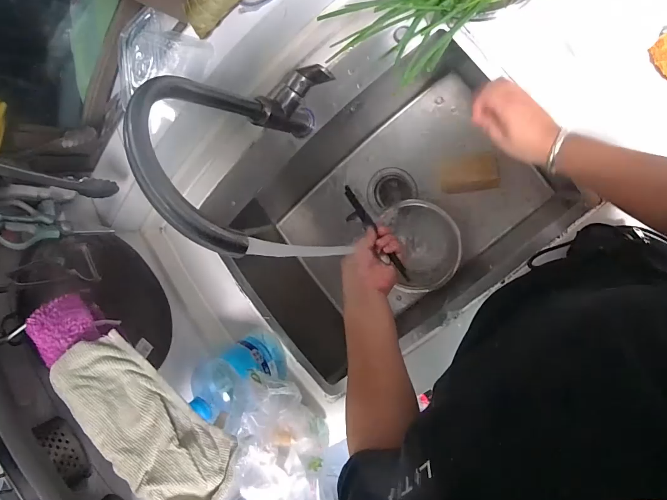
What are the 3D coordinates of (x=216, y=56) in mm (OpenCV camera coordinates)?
(-200, -283, 526)

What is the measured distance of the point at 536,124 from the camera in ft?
1.31

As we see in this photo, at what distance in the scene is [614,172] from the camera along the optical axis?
0.33 m

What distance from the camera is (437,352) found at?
590 millimetres

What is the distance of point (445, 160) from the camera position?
0.75 meters

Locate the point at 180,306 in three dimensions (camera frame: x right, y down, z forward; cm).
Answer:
(-32.0, 11.5, 74.1)

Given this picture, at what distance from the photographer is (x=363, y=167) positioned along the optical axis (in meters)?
0.82

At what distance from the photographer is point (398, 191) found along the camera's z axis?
0.85 m

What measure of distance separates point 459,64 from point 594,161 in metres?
0.44

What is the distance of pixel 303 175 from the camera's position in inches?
34.38

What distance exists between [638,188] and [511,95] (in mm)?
196

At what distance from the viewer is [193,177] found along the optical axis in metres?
0.73

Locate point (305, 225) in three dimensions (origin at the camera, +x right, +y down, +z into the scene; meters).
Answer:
(-0.068, -0.055, 0.908)

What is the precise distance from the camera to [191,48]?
550 mm
